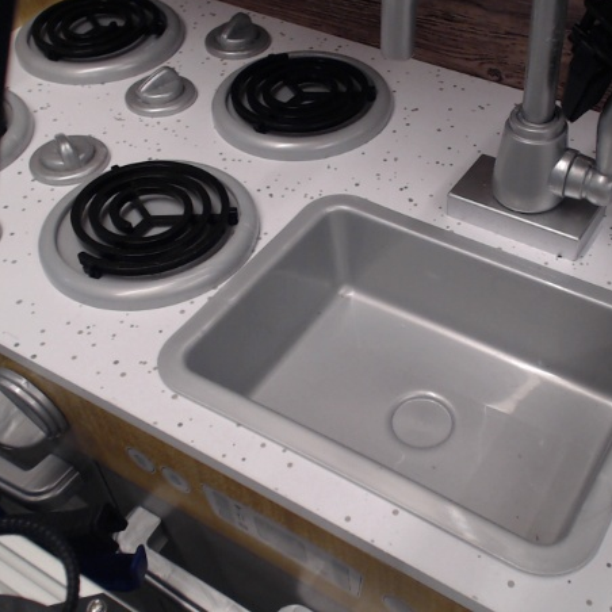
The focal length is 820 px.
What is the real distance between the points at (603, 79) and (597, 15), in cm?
4.9
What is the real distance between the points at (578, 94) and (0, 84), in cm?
35.4
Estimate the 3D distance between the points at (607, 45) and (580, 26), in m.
0.018
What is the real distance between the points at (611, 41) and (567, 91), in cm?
3.6
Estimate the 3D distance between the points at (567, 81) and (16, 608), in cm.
35.0
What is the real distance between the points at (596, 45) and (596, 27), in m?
0.009
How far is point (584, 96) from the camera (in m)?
0.452
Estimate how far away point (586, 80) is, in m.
0.433
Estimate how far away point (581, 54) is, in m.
0.425
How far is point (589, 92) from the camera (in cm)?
45.5
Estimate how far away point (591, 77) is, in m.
0.433
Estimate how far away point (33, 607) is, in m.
0.262
